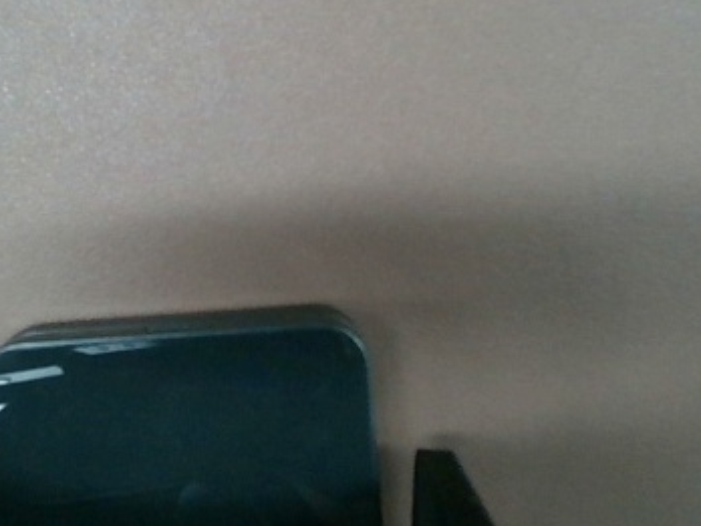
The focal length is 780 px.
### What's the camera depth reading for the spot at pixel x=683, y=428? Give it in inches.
roughly 7 in

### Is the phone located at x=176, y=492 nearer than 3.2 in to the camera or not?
nope

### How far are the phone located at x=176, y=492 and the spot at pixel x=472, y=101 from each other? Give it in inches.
roughly 4 in

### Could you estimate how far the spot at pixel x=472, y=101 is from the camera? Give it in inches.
roughly 6 in

